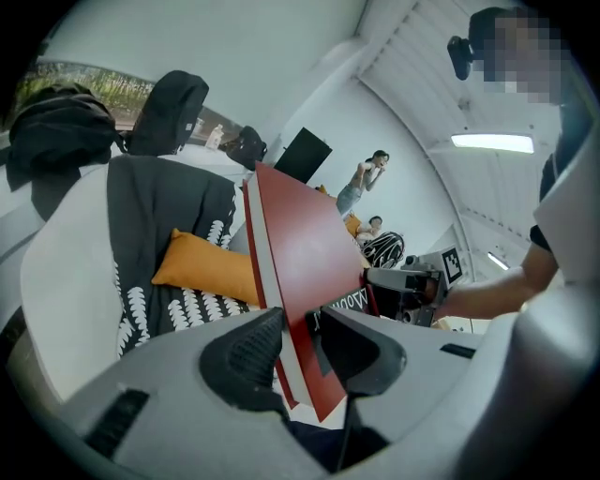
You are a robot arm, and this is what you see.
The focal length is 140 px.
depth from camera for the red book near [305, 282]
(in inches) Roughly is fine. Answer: 5 inches
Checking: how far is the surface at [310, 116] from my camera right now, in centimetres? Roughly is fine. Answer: 177 centimetres
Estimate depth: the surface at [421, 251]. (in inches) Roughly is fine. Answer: 118 inches
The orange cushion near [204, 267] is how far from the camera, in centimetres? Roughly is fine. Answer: 35 centimetres
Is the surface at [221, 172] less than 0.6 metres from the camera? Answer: no
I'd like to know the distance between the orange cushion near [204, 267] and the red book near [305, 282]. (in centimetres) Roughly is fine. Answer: 36 centimetres
